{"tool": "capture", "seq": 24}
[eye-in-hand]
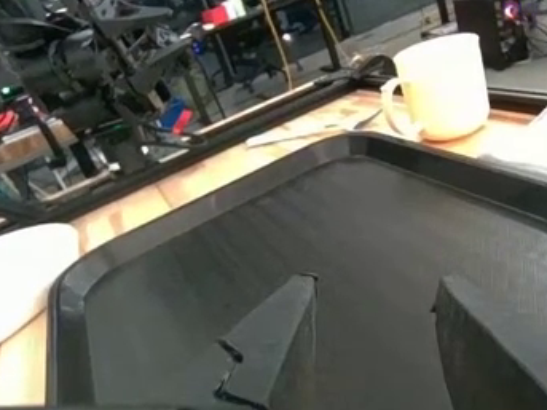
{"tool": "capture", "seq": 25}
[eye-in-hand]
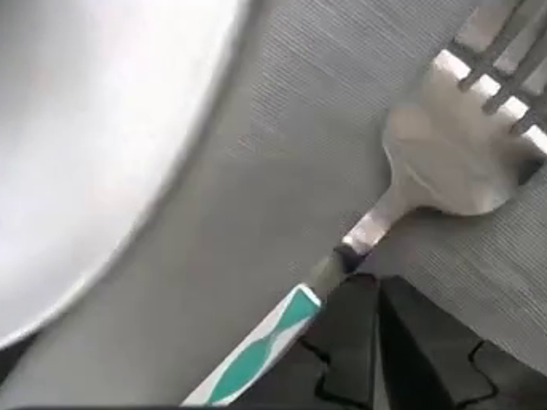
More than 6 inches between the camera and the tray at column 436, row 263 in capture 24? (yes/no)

Yes

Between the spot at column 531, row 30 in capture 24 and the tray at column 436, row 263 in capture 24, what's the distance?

142.4 inches

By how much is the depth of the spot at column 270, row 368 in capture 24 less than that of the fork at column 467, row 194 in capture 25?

1.1 inches

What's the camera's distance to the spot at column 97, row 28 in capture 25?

5.2 inches

